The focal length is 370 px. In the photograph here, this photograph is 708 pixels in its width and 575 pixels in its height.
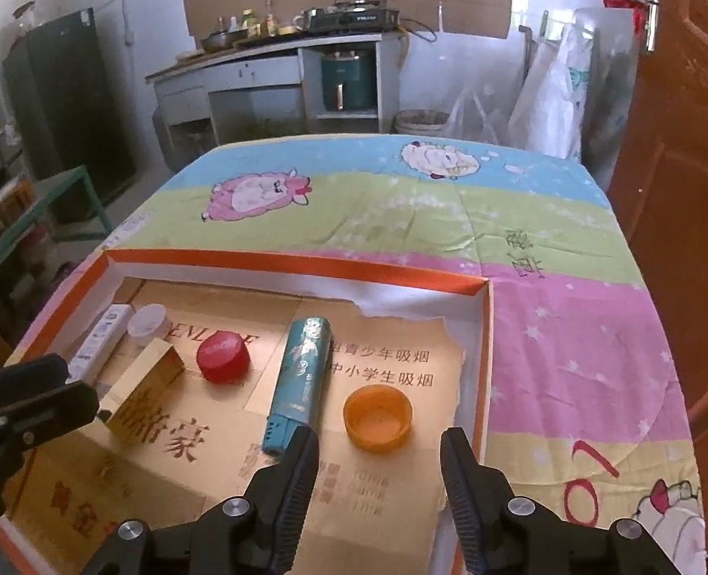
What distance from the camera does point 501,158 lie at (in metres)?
0.39

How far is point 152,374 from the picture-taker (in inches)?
6.91

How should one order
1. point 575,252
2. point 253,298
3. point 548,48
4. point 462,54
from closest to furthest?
point 253,298
point 575,252
point 548,48
point 462,54

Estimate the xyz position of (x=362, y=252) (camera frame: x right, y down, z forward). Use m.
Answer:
(0.006, -0.025, 0.265)

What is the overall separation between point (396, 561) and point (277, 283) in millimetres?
172

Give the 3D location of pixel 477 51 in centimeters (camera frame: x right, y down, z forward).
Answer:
(56.6, -119.5, 147.3)

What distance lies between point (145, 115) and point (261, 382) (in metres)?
2.80

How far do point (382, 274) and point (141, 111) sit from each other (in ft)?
9.21

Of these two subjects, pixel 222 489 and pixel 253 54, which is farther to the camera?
pixel 253 54

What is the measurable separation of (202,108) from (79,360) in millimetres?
1756

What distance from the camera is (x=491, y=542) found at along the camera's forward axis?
0.198ft

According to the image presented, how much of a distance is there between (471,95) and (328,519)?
3.941ft

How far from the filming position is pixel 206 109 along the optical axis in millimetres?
1556

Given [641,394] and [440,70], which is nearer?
[641,394]

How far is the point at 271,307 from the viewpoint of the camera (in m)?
0.23

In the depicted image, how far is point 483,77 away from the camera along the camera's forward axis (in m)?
1.55

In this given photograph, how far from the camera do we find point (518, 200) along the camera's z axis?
0.32m

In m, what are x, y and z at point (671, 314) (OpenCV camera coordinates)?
(0.543, 0.023, 0.456)

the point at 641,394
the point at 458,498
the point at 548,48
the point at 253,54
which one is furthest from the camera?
the point at 253,54

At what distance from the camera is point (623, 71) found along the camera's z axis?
0.89 metres

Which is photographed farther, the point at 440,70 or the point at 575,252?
the point at 440,70

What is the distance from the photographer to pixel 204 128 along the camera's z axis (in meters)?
1.72

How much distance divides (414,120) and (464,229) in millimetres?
1546
